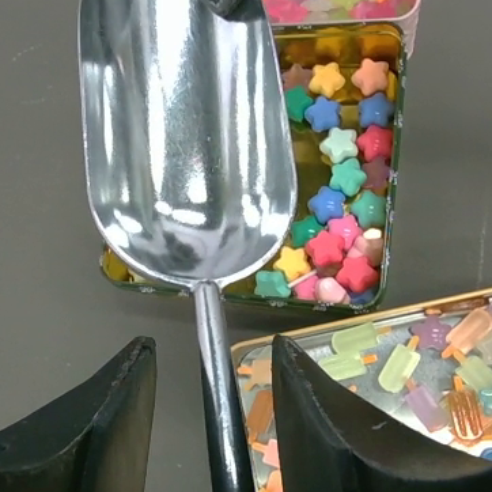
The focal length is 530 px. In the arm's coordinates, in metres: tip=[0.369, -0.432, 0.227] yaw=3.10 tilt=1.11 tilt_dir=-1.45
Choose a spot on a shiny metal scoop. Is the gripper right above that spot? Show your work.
Shiny metal scoop: pixel (193, 186)
Going straight down, the gripper lands at: (310, 378)
Gap right in the picture ≈ -0.004 m
Gap up in the picture ≈ 0.047 m
Picture right, in the arm's axes = (cos(yaw), sin(yaw)) = (cos(3.10), sin(3.10)) = (-0.999, 0.042)
Picture up, in the arm's axes = (-sin(yaw), cos(yaw)) = (-0.042, -0.999)
Move = gap right × picture right + gap up × picture up = -0.004 × (-0.999, 0.042) + 0.047 × (-0.042, -0.999) = (0.002, -0.047) m
Goal = tip + move = (0.369, -0.432) + (0.002, -0.047) = (0.371, -0.479) m
Distance to move = √(0.002² + (-0.047)²) = 0.047 m
Lined up (within 0.02 m)? 0.047 ≥ 0.02, so no
